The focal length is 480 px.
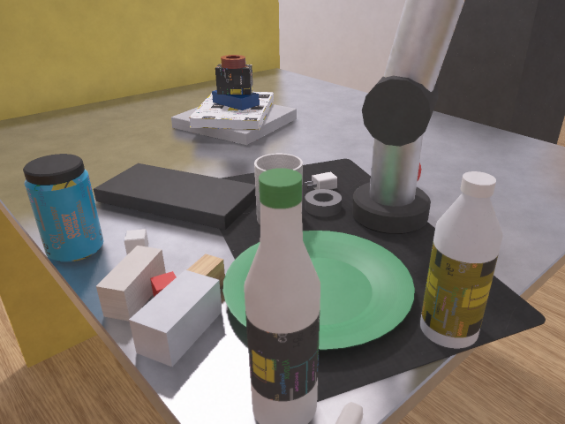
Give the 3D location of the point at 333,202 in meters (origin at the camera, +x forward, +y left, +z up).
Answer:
(0.749, -0.079, 0.015)

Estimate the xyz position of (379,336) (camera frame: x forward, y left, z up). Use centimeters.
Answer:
(49.7, -10.1, -12.9)

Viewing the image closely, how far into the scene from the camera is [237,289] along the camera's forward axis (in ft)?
1.887

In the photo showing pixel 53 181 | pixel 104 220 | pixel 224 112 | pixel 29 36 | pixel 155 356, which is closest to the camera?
pixel 155 356

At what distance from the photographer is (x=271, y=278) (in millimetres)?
351

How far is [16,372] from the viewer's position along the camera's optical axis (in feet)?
4.735

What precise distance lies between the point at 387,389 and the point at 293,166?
370 mm

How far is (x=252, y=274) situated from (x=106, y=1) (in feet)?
3.640

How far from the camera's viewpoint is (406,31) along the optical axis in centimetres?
59.1

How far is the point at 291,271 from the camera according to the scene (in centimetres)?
35.0

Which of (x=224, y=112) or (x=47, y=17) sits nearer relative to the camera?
(x=224, y=112)

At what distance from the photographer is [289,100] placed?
4.297ft

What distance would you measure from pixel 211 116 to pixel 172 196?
0.333m

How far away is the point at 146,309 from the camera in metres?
0.501

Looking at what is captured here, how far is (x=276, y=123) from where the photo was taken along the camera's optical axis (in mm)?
1098

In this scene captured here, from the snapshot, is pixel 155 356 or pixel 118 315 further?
pixel 118 315

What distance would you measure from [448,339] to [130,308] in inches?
13.70
